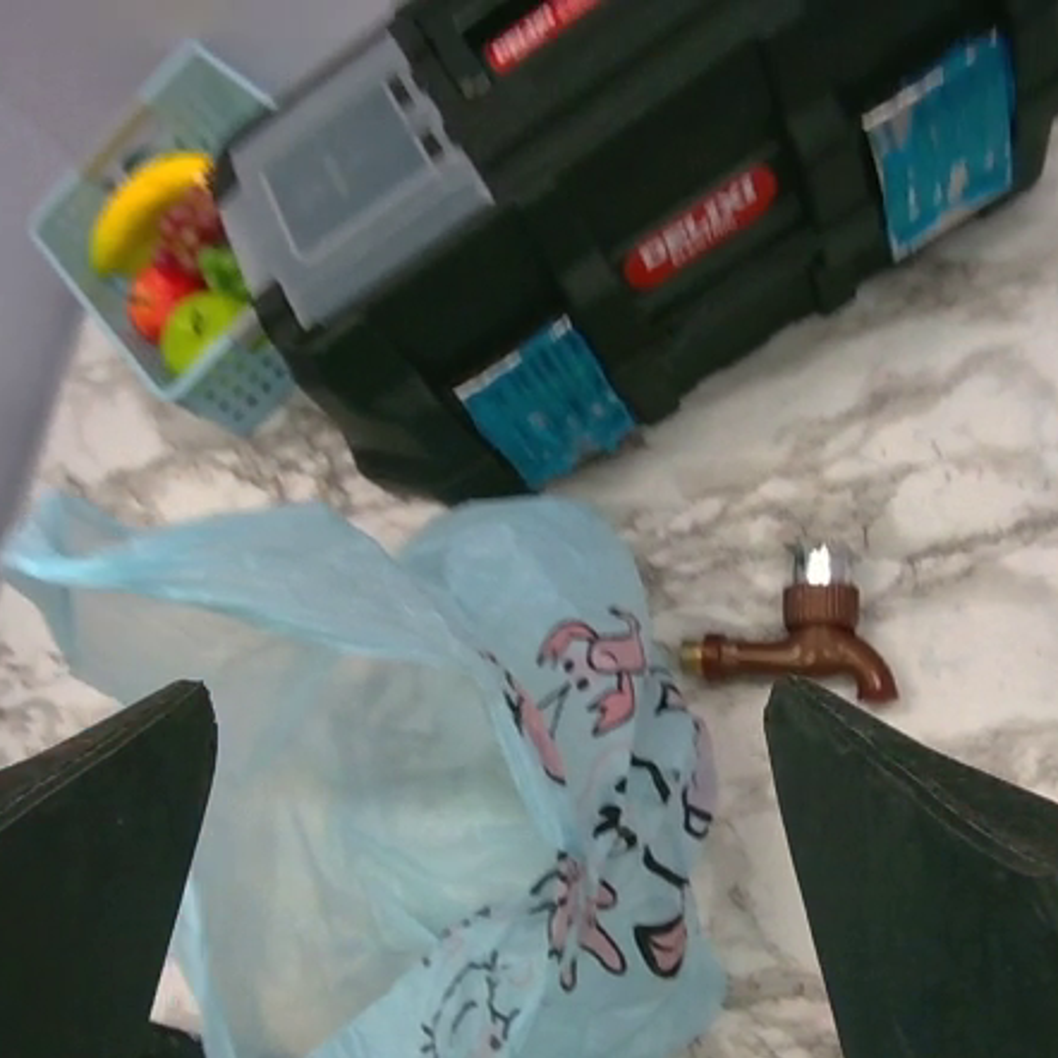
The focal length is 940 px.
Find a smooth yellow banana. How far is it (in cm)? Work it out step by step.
Location: (123, 240)
Opposite edges: (100, 271), (180, 154)
Span in pixels = √((180 - 100)² + (271 - 154)²) = 142 px
True span ≈ 12.1 cm
Depth = focal length × true span / span in pixels = 940 × 12.1 / 142 = 80.1 cm
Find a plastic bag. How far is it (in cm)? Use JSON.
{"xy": [511, 836], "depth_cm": 52.3}
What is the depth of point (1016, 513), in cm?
47.2
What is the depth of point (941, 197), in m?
0.45
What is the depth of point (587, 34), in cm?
41.0
